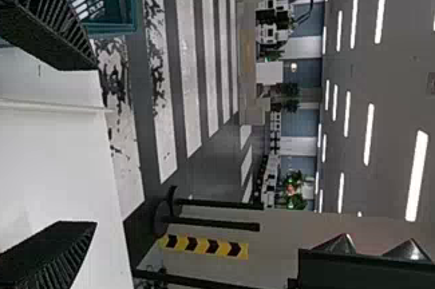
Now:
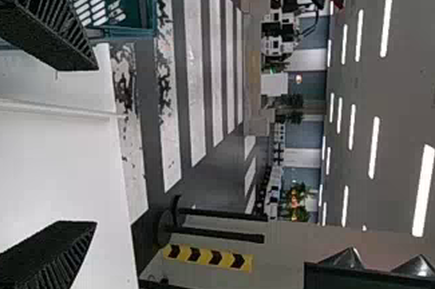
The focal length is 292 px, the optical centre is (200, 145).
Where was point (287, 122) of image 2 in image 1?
[283, 111]
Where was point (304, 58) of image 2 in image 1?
[299, 45]
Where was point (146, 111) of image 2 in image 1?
[139, 103]
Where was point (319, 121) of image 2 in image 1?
[315, 108]
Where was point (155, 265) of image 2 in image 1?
[154, 255]
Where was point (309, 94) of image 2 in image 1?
[305, 82]
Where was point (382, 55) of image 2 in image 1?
[376, 41]
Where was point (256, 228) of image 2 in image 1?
[251, 216]
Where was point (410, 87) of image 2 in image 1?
[404, 73]
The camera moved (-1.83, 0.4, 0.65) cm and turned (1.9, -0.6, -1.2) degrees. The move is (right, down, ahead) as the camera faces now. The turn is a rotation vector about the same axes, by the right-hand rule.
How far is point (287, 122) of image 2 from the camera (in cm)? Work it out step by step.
Match in image 1: (283, 111)
Lens distortion: small
Corrected for the turn = (283, 111) rotated by (-1.9, 0.6, 1.2) degrees = (287, 122)
Shift in x = 287 - 287 = 0 px, too small to triangulate
Depth ≈ 1387.3 cm
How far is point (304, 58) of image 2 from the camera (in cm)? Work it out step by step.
Match in image 1: (299, 45)
Lens distortion: small
Corrected for the turn = (299, 45) rotated by (-1.9, 0.6, 1.2) degrees = (303, 57)
Shift in x = 303 - 304 = -1 px, too small to triangulate
Depth ≈ 1323.8 cm
